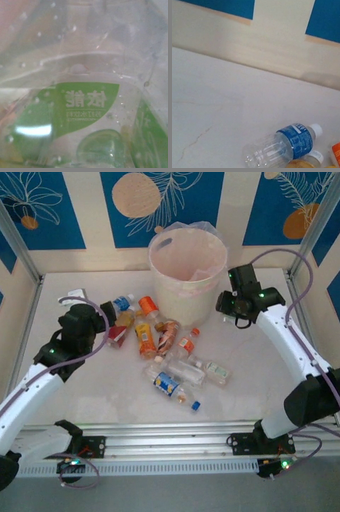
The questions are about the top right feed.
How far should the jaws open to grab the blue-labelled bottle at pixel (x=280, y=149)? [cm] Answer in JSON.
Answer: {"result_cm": 5.7}
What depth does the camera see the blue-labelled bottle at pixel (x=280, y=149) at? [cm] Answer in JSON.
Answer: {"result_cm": 37.8}
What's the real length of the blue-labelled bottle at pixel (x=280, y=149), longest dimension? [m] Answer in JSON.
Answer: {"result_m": 0.161}
